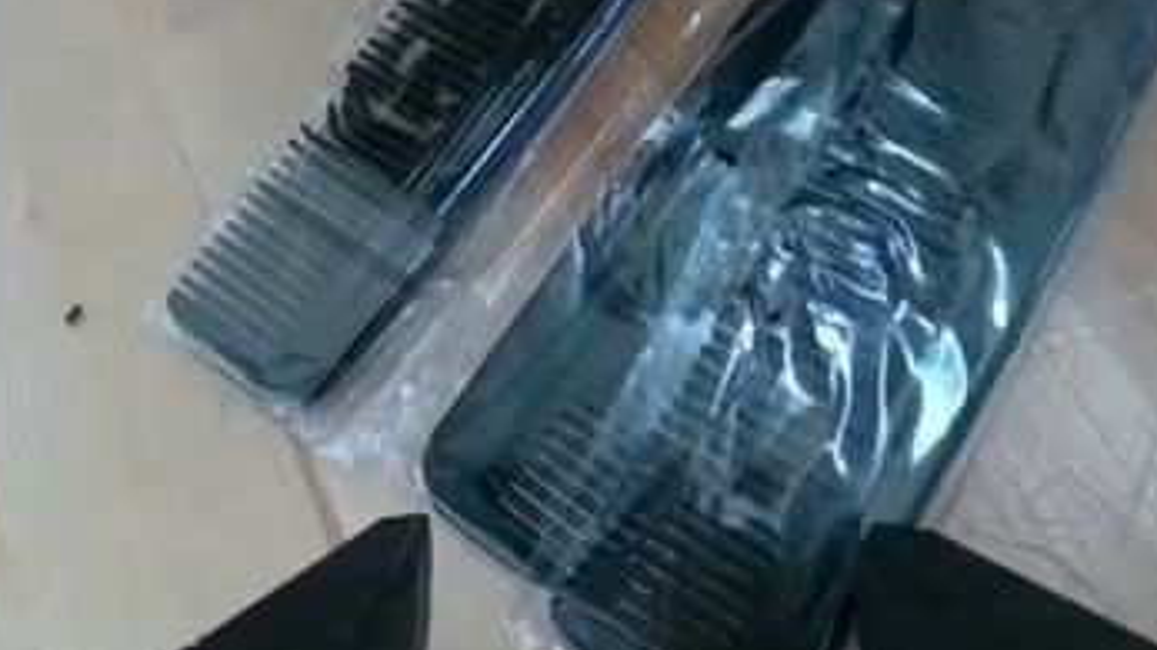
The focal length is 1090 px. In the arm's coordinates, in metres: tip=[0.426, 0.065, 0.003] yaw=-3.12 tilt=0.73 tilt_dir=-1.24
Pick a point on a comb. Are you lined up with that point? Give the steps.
Comb: at (721, 398)
Spot straight below the gripper: (664, 570)
Error right in the picture ≈ 0.006 m
Error up in the picture ≈ 0.019 m
Picture right, in the arm's axes = (cos(yaw), sin(yaw)) = (cos(-3.12), sin(-3.12)) = (-1.000, -0.022)
Picture up, in the arm's axes = (-sin(yaw), cos(yaw)) = (0.022, -1.000)
Move = error right × picture right + error up × picture up = 0.006 × (-1.000, -0.022) + 0.019 × (0.022, -1.000) = (-0.006, -0.019) m
Target = tip + move = (0.426, 0.065) + (-0.006, -0.019) = (0.420, 0.046) m
Distance to move = √((-0.006)² + (-0.019)²) = 0.01992 m
Lined up (within 0.02 m)? 0.01992 < 0.02, so yes
